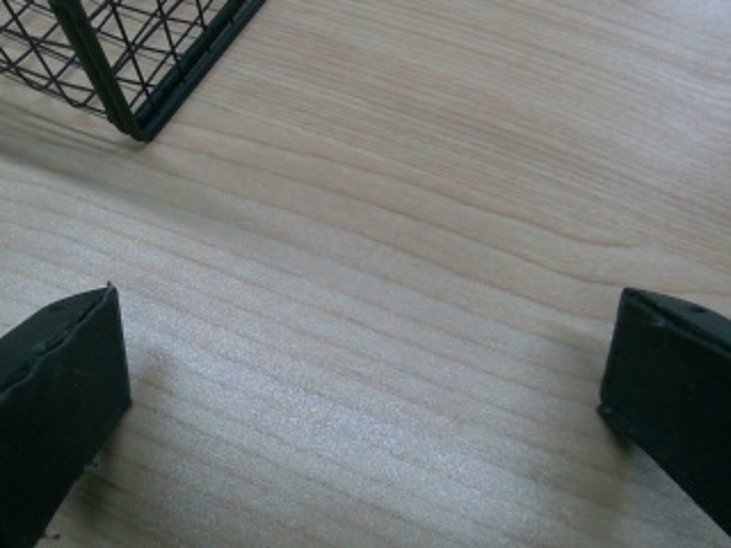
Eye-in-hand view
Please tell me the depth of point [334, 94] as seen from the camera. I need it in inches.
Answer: Around 5.2 inches.
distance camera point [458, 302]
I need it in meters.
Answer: The camera is 0.107 meters from point [458, 302].
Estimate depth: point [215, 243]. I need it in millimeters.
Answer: It's 109 millimeters away.
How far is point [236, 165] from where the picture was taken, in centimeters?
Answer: 11.9 centimeters or so.
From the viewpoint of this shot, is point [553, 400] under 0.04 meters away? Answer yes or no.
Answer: no
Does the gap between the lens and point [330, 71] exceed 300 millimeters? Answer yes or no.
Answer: no
